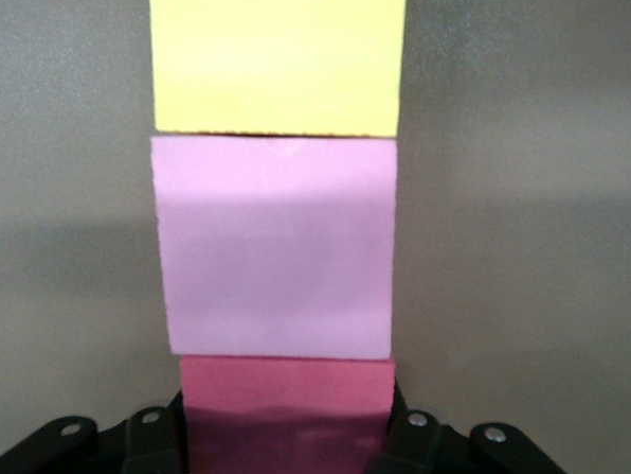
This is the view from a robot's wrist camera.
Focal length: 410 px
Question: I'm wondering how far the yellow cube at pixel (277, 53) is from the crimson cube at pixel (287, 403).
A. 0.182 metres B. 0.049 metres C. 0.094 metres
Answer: C.

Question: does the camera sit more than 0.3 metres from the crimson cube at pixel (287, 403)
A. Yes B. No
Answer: B.

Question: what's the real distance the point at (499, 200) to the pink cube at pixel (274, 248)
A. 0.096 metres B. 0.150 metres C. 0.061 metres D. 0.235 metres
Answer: A.

